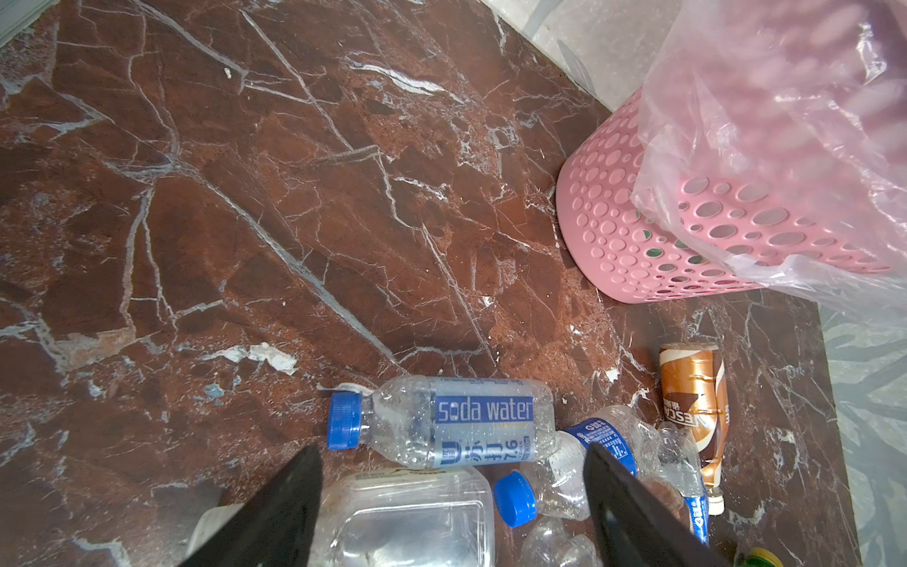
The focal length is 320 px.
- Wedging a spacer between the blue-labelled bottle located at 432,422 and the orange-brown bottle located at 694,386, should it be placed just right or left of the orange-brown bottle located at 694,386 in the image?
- Left.
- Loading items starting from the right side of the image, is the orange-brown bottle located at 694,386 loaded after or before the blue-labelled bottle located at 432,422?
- Before.
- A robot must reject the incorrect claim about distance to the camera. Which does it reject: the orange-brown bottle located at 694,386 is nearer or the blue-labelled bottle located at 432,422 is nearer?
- The orange-brown bottle is nearer.
